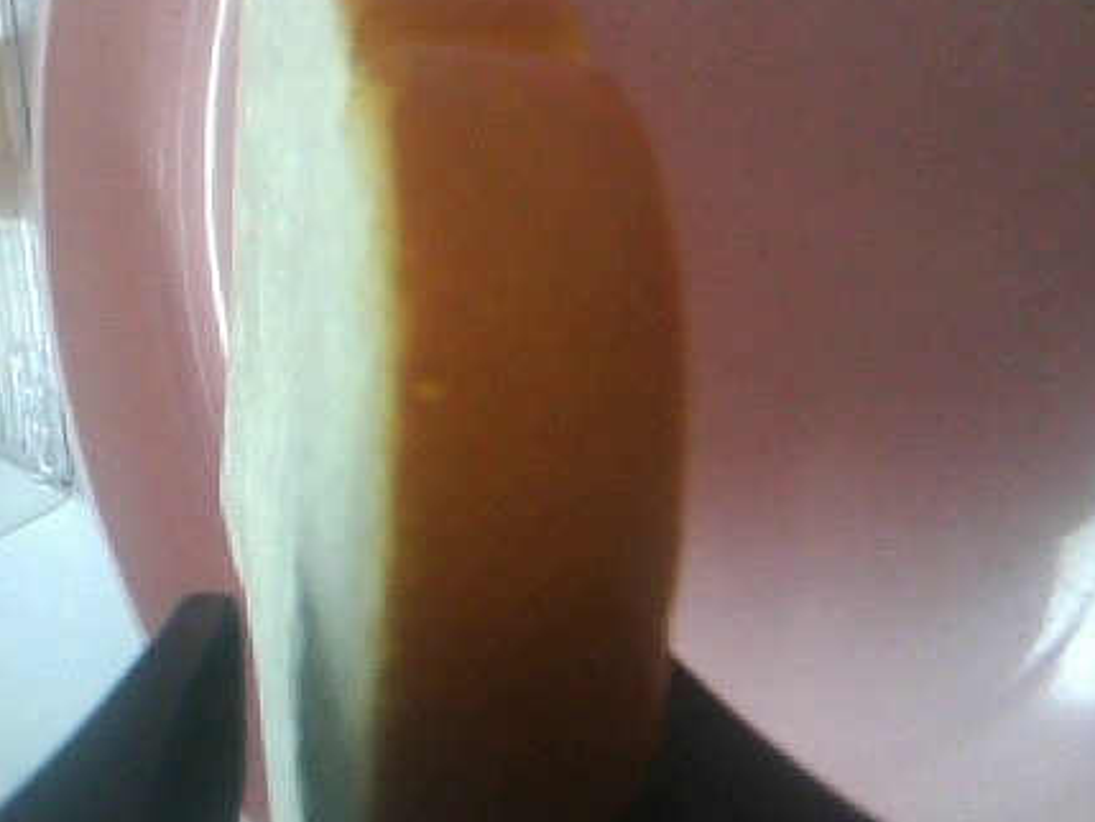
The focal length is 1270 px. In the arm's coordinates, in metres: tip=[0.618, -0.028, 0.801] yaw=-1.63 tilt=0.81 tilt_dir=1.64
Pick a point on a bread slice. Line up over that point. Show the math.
Bread slice: pixel (440, 417)
Where the gripper would land: (704, 454)
Error right in the picture: about 0.023 m, after correcting for the viewing angle (in raw pixels, the point is left of the landing spot)
Error up in the picture: about 0.044 m
Picture right, in the arm's axes = (cos(yaw), sin(yaw)) = (cos(-1.63), sin(-1.63)) = (-0.059, -0.998)
Picture up, in the arm's axes = (-sin(yaw), cos(yaw)) = (0.998, -0.059)
Move = error right * picture right + error up * picture up = 0.023 * (-0.059, -0.998) + 0.044 * (0.998, -0.059) = (0.043, -0.026) m
Goal = tip + move = (0.618, -0.028) + (0.043, -0.026) = (0.661, -0.054) m
Distance to move = sqrt(0.043^2 + (-0.026)^2) = 0.050 m
Lined up before moving (within 0.02 m)? 0.050 >= 0.02, so no
